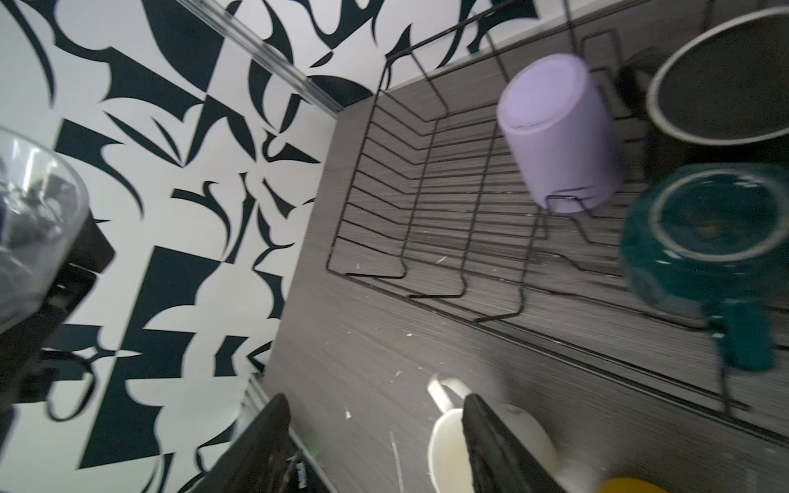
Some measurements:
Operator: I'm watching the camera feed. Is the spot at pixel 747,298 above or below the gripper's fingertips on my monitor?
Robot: above
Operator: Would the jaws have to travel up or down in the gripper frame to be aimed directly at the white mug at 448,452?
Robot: down
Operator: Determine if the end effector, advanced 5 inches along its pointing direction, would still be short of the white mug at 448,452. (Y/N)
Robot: N
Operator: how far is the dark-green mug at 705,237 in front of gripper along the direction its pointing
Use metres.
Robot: 0.068
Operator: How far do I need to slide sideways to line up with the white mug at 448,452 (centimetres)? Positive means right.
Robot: +6.1
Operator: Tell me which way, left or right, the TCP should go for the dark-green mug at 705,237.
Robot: right
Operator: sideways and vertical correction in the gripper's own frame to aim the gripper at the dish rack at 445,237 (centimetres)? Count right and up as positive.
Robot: +9.5, -8.3
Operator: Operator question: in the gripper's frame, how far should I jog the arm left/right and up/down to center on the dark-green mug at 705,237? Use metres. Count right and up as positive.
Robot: +0.166, +0.029
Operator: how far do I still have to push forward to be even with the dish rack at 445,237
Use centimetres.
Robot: 31.6
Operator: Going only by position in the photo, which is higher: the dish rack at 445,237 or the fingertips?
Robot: the dish rack at 445,237
